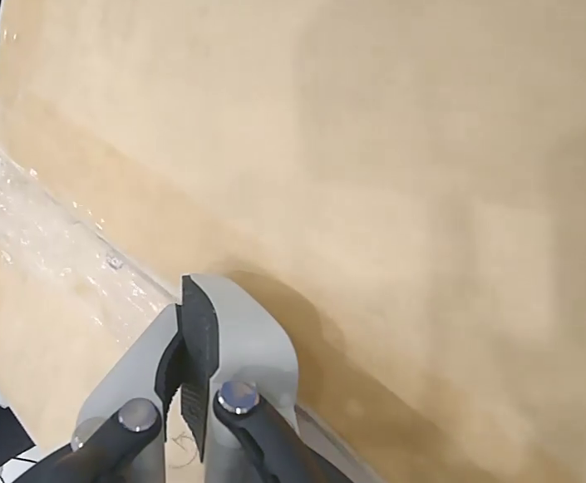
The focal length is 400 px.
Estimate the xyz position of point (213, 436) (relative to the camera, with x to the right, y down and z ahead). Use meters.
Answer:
(-0.015, 0.038, 0.075)

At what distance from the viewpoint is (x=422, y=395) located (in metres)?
0.10

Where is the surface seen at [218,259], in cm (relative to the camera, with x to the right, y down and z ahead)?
(-2.6, 0.7, 13.7)

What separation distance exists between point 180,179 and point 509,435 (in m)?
0.12

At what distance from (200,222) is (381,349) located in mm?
72

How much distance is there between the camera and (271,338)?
0.09m

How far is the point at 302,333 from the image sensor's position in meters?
0.12

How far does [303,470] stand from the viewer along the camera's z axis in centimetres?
6.6

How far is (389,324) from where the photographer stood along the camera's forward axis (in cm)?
11.0

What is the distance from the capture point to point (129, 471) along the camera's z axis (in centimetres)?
6.4

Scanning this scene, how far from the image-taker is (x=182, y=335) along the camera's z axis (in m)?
0.10

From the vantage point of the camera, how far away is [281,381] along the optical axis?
87 mm

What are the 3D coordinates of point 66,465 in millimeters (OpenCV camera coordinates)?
(-38, 38, 59)

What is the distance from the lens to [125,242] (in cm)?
15.0
